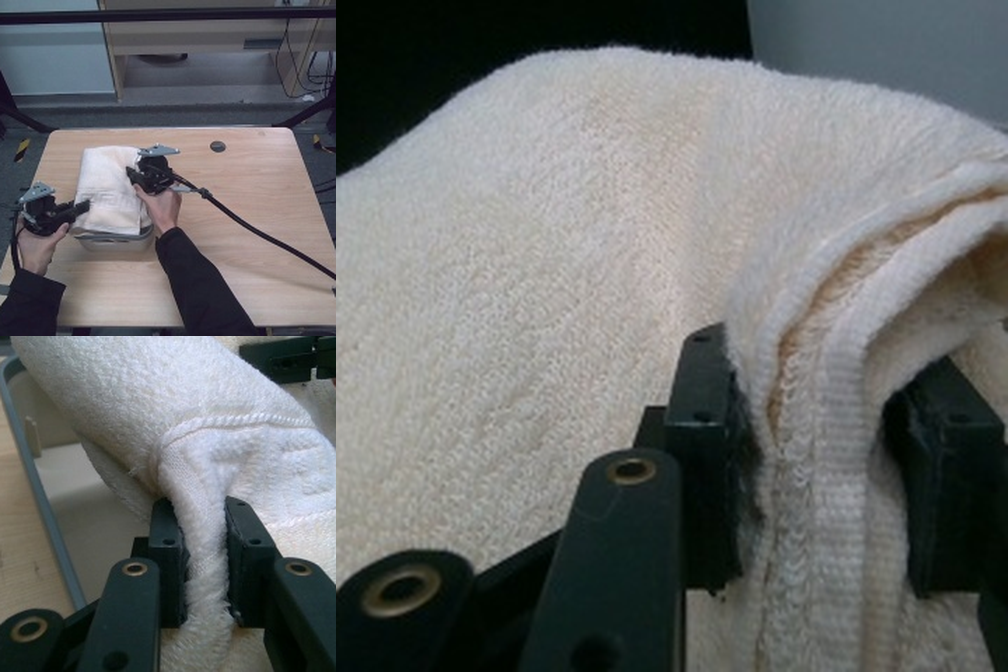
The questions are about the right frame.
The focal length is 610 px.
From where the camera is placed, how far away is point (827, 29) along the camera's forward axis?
126.1 centimetres

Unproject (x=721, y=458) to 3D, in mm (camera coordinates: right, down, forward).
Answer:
(6, 15, 74)

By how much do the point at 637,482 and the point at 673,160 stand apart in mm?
77

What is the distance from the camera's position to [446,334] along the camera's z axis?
114mm

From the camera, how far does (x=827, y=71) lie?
1327mm

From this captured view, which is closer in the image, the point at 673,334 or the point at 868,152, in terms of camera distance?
the point at 868,152

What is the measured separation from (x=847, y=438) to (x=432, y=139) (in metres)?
0.136

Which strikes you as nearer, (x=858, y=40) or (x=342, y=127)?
(x=342, y=127)

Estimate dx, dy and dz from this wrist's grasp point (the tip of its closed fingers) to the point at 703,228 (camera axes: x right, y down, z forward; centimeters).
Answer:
(-1.8, -2.6, 0.0)

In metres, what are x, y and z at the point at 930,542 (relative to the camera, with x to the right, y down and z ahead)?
(0.032, 0.026, 0.073)

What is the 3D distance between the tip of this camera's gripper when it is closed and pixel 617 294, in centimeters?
3.8

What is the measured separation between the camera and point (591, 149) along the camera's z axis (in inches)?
5.46

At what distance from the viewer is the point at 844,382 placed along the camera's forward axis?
2.82 inches

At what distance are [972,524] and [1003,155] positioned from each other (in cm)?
4.9

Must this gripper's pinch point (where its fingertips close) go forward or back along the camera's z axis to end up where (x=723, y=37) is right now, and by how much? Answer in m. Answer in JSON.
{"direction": "forward", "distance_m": 1.173}

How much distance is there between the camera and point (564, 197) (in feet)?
0.442

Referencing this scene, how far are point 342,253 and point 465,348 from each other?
0.036 m

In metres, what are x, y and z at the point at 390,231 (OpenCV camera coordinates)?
(-0.057, -0.021, 0.132)

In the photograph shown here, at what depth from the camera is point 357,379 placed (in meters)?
0.106

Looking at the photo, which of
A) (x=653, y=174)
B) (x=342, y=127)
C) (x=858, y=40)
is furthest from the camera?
(x=858, y=40)

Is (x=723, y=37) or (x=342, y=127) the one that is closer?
(x=342, y=127)

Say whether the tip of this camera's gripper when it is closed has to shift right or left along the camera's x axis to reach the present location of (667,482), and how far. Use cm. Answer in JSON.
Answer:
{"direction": "left", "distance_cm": 2.4}

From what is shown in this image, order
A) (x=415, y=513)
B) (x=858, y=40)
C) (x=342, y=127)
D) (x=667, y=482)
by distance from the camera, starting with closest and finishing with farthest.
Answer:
(x=667, y=482) → (x=415, y=513) → (x=342, y=127) → (x=858, y=40)

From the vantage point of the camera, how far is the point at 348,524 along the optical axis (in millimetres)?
98

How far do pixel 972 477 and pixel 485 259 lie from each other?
0.320 feet

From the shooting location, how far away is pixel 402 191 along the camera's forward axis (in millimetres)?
144

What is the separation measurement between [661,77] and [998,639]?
126 millimetres
